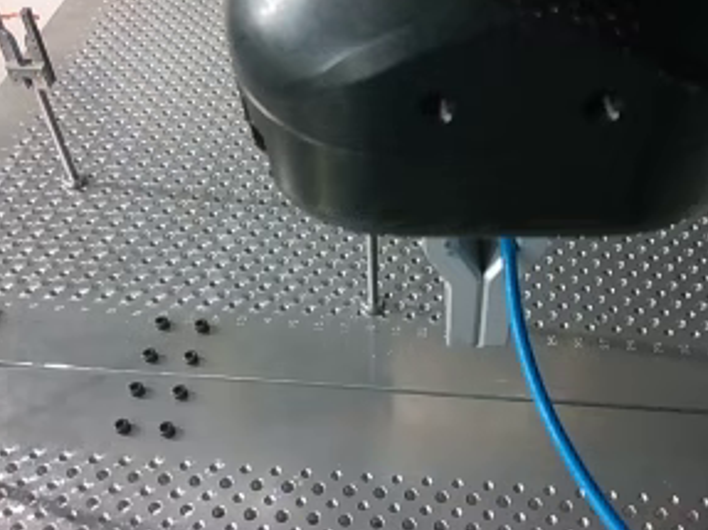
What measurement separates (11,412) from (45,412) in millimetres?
23

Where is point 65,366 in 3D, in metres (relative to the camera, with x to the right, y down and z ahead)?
(-0.209, 0.074, 0.566)

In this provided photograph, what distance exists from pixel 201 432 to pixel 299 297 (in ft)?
0.44

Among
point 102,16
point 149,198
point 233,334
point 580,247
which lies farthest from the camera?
point 102,16

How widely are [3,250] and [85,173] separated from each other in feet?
0.34

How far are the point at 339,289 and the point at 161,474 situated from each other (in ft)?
0.64

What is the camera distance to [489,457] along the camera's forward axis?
0.50m

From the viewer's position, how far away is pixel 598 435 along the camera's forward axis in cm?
50.7

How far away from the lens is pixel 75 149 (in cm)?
73.7

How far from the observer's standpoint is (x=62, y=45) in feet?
2.83

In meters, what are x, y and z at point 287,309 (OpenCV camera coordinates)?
(-0.052, 0.035, 0.595)

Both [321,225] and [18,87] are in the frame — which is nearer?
[321,225]

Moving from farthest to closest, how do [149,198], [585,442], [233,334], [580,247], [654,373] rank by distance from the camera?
[149,198]
[580,247]
[233,334]
[654,373]
[585,442]

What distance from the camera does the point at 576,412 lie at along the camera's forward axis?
0.52 meters

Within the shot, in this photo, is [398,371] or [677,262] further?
[677,262]

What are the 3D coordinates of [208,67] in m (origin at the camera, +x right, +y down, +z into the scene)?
(-0.155, -0.211, 0.827)

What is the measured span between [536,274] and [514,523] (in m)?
0.22

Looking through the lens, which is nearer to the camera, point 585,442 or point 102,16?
point 585,442

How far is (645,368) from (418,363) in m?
0.17

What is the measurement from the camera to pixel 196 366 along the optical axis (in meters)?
0.56

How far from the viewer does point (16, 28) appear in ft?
5.43

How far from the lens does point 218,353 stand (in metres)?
0.57

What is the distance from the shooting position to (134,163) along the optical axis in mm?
720
